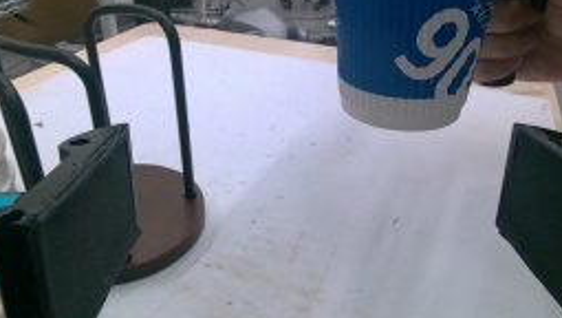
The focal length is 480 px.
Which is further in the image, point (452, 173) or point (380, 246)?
point (452, 173)

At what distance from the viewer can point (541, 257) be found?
0.090m

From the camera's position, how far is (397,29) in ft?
0.601

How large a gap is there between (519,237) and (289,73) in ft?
1.493

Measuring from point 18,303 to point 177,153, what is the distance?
321mm

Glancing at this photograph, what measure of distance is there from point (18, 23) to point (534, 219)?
98.30 inches

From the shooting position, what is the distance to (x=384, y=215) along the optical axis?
12.74 inches

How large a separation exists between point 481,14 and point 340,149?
8.57 inches

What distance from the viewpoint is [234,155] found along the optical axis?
38.2 cm

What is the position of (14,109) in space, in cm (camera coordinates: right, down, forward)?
(-10.3, -1.9, 18.1)

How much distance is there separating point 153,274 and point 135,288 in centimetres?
1.3

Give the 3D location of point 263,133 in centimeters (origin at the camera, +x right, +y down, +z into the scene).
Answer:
(-1.5, -2.2, 41.4)

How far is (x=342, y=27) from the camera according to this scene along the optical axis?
0.201m

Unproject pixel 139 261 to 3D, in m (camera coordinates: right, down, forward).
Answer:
(-0.078, 0.056, 0.263)

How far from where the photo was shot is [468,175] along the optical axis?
0.368 meters

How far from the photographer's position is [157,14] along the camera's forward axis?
0.261m

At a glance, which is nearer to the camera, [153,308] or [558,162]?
[558,162]

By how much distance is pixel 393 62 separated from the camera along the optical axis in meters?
0.191

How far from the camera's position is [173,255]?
275 millimetres

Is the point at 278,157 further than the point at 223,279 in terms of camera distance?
Yes

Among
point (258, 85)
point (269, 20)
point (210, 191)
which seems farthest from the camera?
point (269, 20)

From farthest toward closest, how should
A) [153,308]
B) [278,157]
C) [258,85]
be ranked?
1. [258,85]
2. [278,157]
3. [153,308]

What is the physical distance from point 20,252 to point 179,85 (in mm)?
215
